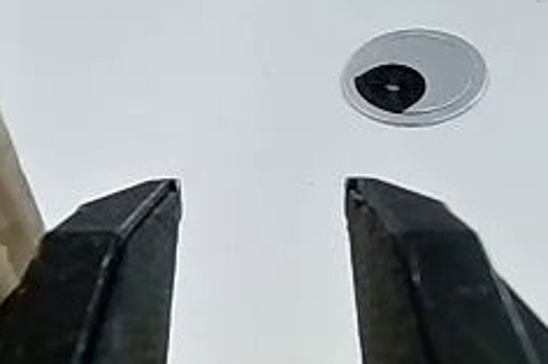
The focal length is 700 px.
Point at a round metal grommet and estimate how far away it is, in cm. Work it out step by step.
Position in the image: (419, 77)
Edges: (344, 77), (486, 77)
Apparent size = 486 - 344 = 142 px
True size ≈ 5.8 cm
Distance = focal length × true size / apparent size = 700 × 5.8 / 142 = 28.6 cm
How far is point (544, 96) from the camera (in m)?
0.273
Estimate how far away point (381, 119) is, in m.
0.281
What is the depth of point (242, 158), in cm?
28.0
